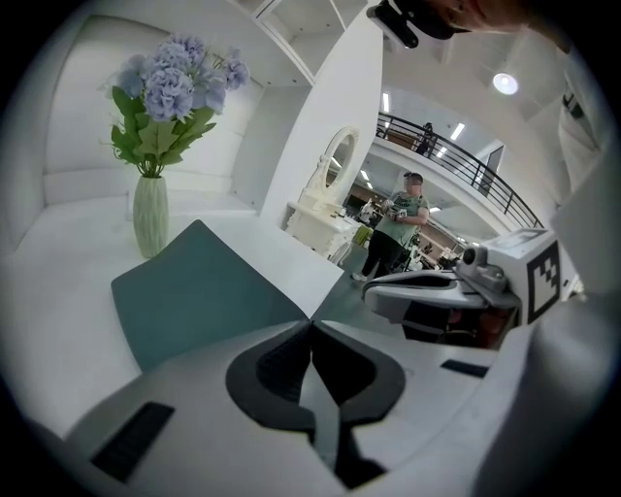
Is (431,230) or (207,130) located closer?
(207,130)

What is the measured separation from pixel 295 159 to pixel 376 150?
12.113 feet

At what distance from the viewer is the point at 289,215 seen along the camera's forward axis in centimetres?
119.5

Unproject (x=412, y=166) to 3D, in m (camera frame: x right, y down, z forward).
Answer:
(2.619, -2.152, 3.030)

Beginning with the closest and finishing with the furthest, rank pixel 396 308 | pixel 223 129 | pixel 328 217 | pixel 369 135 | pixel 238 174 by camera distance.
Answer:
pixel 396 308 < pixel 223 129 < pixel 238 174 < pixel 328 217 < pixel 369 135

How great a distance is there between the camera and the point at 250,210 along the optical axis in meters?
0.519

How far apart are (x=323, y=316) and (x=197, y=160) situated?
1439 millimetres

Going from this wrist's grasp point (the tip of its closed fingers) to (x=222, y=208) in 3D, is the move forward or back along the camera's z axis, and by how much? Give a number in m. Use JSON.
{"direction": "forward", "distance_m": 0.324}

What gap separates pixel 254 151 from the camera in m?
0.497

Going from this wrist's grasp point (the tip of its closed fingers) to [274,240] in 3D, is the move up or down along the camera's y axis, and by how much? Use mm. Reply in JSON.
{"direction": "up", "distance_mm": 82}

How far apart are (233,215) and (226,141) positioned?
1.095ft

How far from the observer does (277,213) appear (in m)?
1.039

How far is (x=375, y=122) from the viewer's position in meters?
1.519

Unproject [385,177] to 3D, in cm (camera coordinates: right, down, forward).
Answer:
(220.0, -215.0, 379.4)

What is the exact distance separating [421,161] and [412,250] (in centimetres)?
245.8

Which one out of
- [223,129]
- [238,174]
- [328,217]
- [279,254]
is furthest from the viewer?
[328,217]

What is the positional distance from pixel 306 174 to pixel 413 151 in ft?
12.405

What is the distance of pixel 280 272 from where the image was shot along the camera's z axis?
1.007 feet

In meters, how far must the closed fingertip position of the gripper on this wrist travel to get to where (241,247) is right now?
0.276

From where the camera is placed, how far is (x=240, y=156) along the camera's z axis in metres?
0.535

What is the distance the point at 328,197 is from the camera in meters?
1.482

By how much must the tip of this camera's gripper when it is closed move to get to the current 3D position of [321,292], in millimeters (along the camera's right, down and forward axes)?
(15, 38, 196)

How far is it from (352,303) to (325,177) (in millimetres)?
1422

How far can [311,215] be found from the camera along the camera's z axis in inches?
41.30

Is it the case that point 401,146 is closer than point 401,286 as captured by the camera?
No

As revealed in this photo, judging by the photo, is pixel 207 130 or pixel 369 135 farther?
pixel 369 135

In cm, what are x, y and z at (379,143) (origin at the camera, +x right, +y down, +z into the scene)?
(182.8, -284.0, 318.0)
